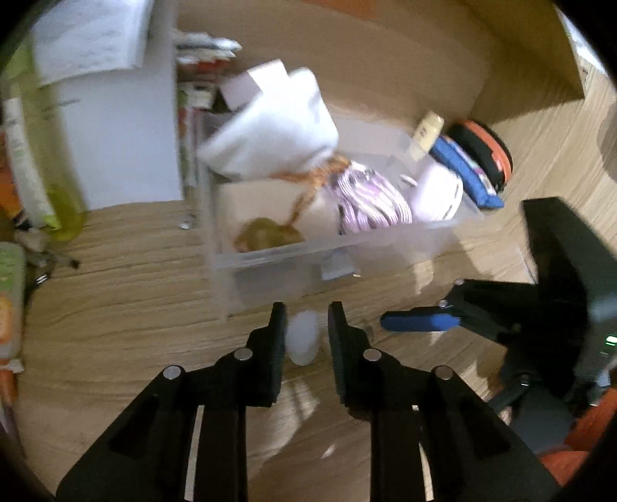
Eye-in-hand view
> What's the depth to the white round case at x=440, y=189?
17.5 cm
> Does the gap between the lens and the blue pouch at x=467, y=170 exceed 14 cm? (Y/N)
Y
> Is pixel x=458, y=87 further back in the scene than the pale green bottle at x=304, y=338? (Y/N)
Y
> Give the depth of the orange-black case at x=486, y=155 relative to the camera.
31.4 cm
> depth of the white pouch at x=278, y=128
13.4 cm
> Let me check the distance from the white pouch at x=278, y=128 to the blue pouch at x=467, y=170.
35.2 cm
